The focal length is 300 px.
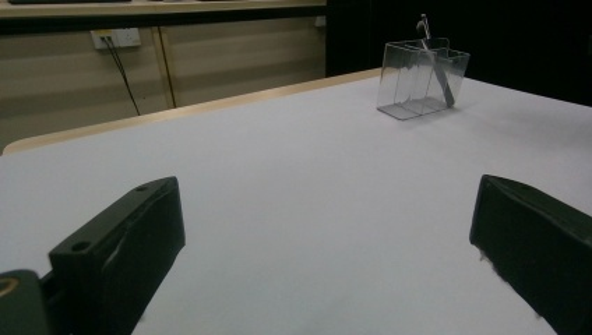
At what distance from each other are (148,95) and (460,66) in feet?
4.489

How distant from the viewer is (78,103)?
49.90 inches

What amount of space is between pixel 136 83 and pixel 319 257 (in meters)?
1.432

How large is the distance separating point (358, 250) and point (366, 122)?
254 millimetres

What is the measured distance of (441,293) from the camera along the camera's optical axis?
20.5cm

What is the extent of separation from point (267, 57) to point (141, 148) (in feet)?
4.888

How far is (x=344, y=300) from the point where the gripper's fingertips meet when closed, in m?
0.122

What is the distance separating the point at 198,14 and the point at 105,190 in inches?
36.98

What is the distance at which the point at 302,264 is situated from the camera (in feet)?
0.736

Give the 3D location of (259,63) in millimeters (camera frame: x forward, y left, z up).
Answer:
(1712, 204, 588)

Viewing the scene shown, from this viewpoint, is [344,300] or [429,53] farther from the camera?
[429,53]

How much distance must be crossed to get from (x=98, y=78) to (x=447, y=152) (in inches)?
55.41

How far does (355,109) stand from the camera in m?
0.488

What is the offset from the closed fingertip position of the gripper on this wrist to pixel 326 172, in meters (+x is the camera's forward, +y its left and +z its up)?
(0.219, -0.023, 0.001)

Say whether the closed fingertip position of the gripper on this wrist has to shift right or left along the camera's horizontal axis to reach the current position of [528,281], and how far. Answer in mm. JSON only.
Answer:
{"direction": "right", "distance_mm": 50}

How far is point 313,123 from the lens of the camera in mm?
437

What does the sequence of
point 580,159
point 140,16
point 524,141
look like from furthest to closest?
point 140,16, point 524,141, point 580,159

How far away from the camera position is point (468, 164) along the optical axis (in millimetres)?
349

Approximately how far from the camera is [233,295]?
0.202 meters

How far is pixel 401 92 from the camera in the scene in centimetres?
44.3

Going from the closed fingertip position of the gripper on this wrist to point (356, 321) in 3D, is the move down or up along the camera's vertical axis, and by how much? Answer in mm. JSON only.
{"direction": "down", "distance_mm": 90}

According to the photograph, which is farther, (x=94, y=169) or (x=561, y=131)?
(x=561, y=131)

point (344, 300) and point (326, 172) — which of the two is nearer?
point (344, 300)

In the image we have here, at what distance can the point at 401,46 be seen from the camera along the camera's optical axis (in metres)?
0.455

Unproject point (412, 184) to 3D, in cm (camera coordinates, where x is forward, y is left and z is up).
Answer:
(31.4, -12.2, -1.8)

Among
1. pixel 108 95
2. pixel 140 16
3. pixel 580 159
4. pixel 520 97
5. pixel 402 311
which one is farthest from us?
pixel 108 95

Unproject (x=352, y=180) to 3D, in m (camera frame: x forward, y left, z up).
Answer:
(0.318, -0.060, -0.014)
